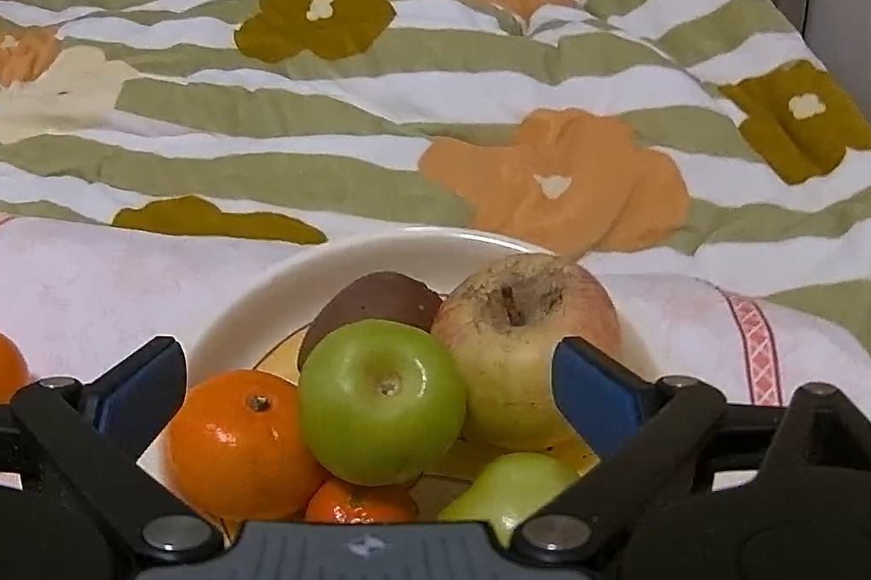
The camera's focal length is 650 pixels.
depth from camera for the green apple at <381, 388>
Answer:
18.6 cm.
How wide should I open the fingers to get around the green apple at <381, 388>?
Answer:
5.1 cm.
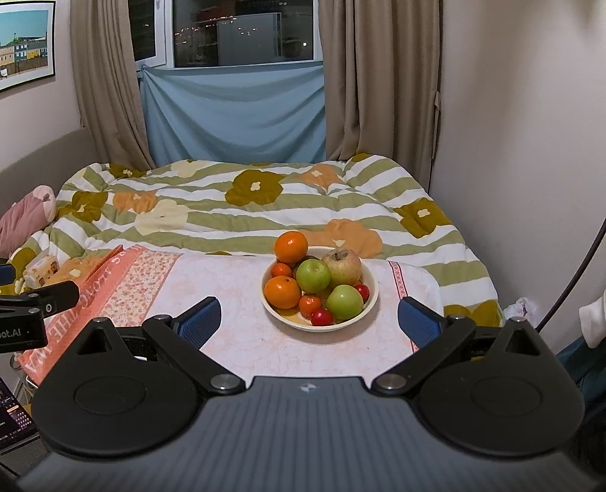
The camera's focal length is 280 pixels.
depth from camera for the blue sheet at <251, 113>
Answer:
156.3 cm.
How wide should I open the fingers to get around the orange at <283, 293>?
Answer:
5.4 cm.
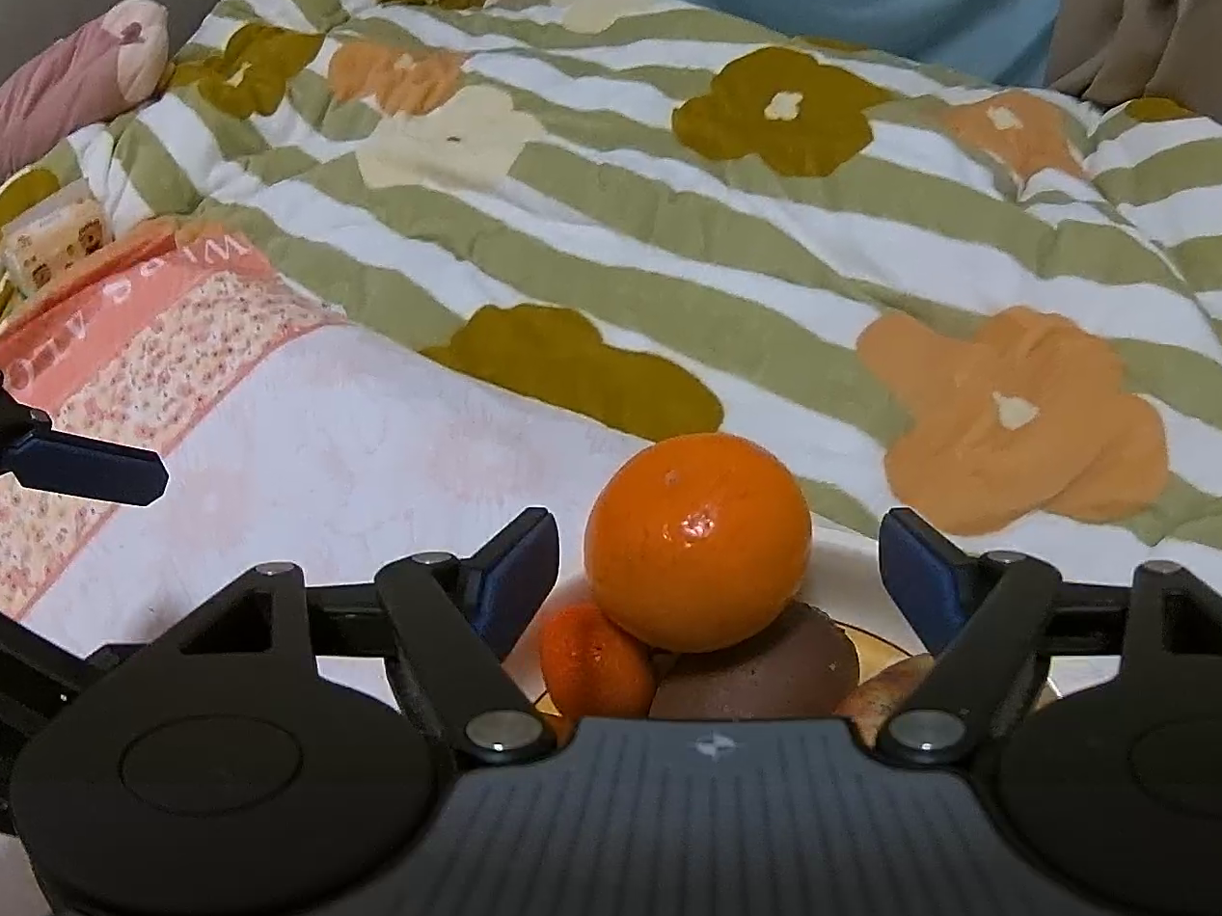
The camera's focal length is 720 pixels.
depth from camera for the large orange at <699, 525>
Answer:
17.5 cm.
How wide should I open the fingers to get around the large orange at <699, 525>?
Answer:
5.7 cm.
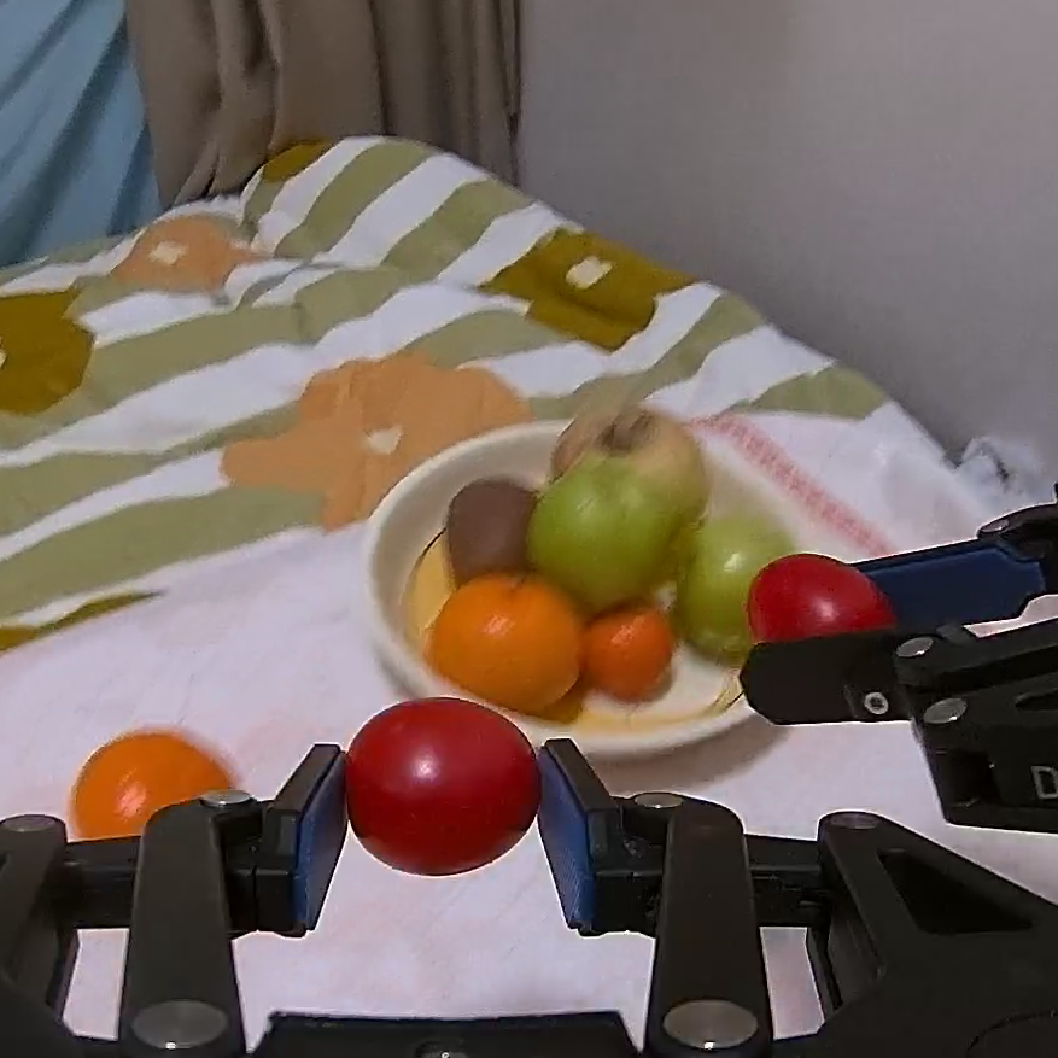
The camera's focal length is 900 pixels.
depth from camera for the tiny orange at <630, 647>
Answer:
34.5 cm.
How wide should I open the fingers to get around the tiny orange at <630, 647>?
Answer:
3.6 cm.
